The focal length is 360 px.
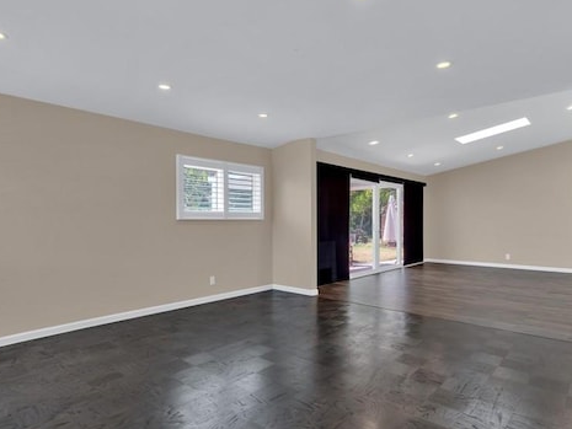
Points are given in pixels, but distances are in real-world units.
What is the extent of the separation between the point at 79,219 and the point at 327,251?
418 cm

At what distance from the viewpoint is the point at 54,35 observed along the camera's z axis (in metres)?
2.54

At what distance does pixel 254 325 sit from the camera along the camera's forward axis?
423cm

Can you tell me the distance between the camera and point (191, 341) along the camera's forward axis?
372 cm

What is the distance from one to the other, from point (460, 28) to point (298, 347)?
9.83 ft

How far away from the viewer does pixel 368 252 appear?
8.15m

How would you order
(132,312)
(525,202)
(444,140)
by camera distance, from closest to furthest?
1. (132,312)
2. (444,140)
3. (525,202)

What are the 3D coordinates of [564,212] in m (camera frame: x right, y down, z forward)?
(6.41, -0.05, 8.07)

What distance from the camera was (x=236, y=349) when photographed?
11.3 ft

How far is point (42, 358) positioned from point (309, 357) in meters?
2.40

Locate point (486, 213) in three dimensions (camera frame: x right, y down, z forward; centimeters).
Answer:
(526, -3, 922)

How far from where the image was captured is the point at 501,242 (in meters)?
8.96

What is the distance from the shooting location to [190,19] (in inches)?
93.1

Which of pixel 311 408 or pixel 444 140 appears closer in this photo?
pixel 311 408

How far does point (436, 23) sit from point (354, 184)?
18.0 feet

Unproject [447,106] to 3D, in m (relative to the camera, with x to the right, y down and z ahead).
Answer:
(1.89, -1.27, 4.14)

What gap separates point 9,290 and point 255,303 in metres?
2.89

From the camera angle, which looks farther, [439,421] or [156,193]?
[156,193]

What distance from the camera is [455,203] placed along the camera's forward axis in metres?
9.80

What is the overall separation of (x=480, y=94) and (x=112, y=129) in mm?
4226

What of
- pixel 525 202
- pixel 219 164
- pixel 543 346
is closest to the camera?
pixel 543 346

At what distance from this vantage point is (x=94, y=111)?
4.22 metres

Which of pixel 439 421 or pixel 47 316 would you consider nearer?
pixel 439 421
